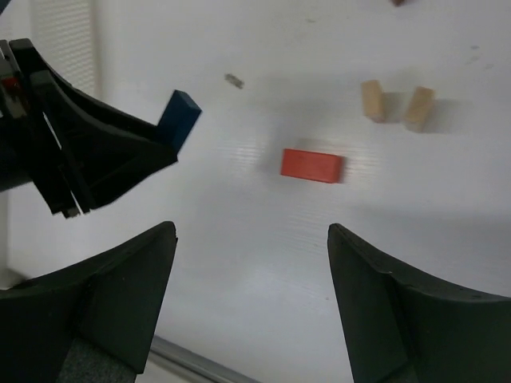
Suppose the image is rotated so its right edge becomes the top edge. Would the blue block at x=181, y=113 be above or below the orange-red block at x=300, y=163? Below
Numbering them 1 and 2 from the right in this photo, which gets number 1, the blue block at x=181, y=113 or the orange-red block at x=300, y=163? The orange-red block
